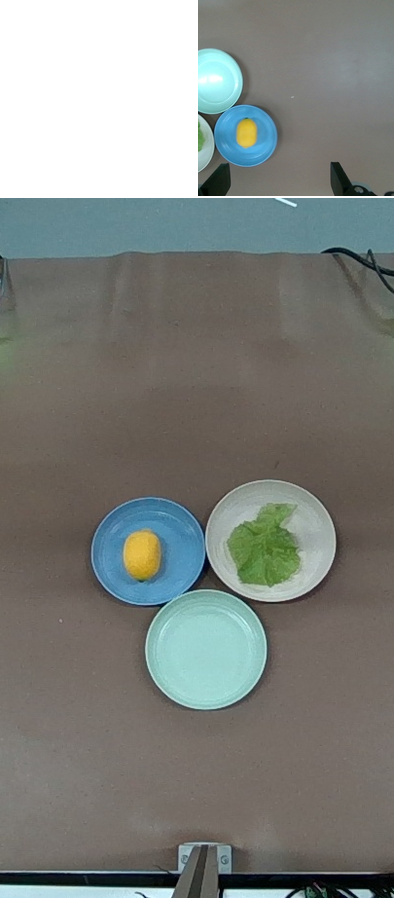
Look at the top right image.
Q: What's the remaining forward stroke to the lemon at pixel (x=246, y=133)?
A: 32 cm B: 53 cm
A: A
Q: The lemon at pixel (x=246, y=133) sideways from the fingers: how far?
A: 12 cm to the left B: 12 cm to the right
A: A
